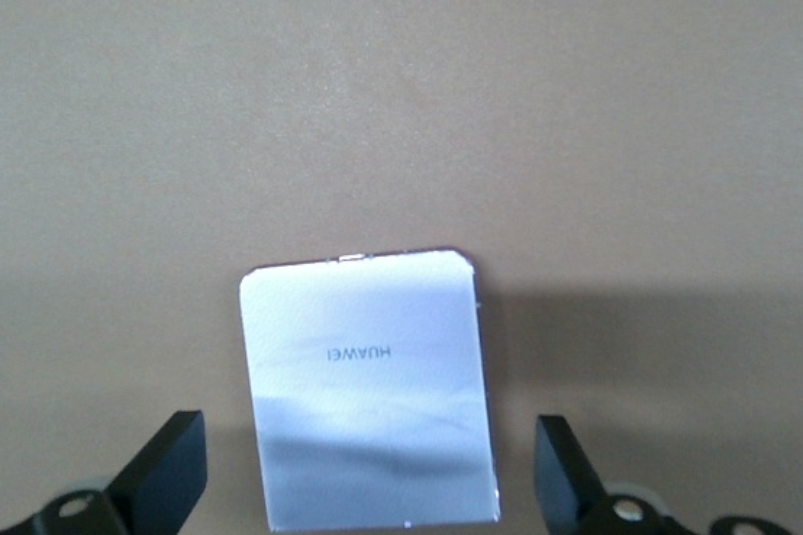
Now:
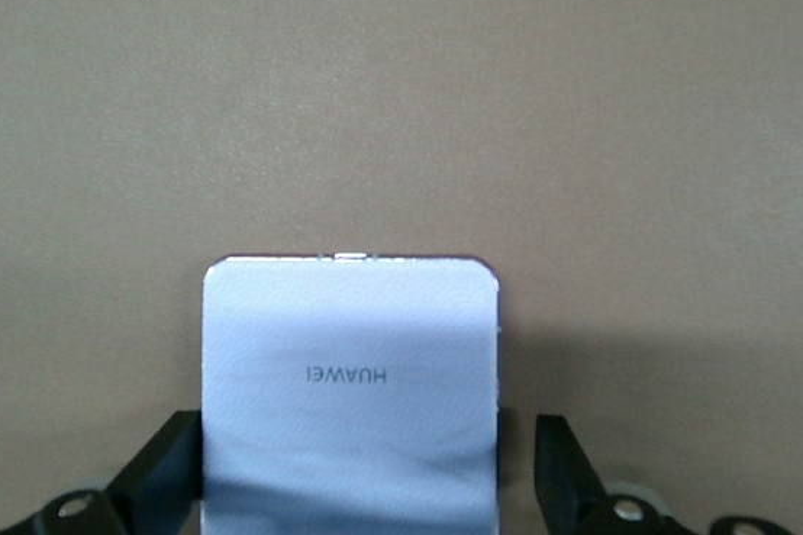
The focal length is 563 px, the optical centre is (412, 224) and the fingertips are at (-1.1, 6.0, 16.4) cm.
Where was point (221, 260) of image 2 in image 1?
[251, 271]
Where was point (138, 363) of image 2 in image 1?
[198, 356]
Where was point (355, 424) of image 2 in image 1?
[370, 391]
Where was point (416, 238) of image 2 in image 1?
[408, 235]
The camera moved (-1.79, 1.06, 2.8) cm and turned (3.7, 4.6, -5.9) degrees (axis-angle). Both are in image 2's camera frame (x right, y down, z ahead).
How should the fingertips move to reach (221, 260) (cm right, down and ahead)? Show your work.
In image 1: (251, 271)
Lens distortion: small
With the camera's turn undone = (251, 271) rotated by (-3.7, -4.6, 5.9) degrees = (194, 290)
Parallax in y = 290 - 260 = 30 px
Pixels from centre = 290 - 224 = 66 px
Depth = (focal length * move down - pixels from centre * move ahead) / parallax = (563 * 1.06 - 66 * 2.8) / 30 = (596.78 - 184.8) / 30 = 411.98 / 30 = 13.7 cm
Right of the camera = (x - centre x) * depth / focal length = (221 - 412) * 13.7 / 563 = -4.6 cm
Down from the camera = (y - centre y) * depth / focal length = (260 - 224) * 13.7 / 563 = 0.9 cm
From the fingertips = (right, down, depth) - fingertips = (-4.6, 0.9, 13.7) - (-1.1, 6.0, 16.4) = (-3.5, -5.1, -2.7) cm
Is that point where the fingertips would close? no
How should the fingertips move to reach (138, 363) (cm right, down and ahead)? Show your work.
In image 1: (198, 356)
Lens distortion: small
With the camera's turn undone = (198, 356) rotated by (-3.7, -4.6, 5.9) degrees = (125, 374)
Parallax in x = 125 - 138 = -13 px
Pixels from centre = 125 - 412 = -287 px
Depth = (focal length * move right - pixels from centre * move ahead) / parallax = (563 * (-1.79) - (-287) * 2.8) / (-13) = (-1007.77 - (-803.6)) / (-13) = -204.17 / (-13) = 15.7 cm
Right of the camera = (x - centre x) * depth / focal length = (138 - 412) * 15.7 / 563 = -7.6 cm
Down from the camera = (y - centre y) * depth / focal length = (363 - 224) * 15.7 / 563 = 3.9 cm
From the fingertips = (right, down, depth) - fingertips = (-7.6, 3.9, 15.7) - (-1.1, 6.0, 16.4) = (-6.5, -2.1, -0.7) cm
Is that point where the fingertips would close? no
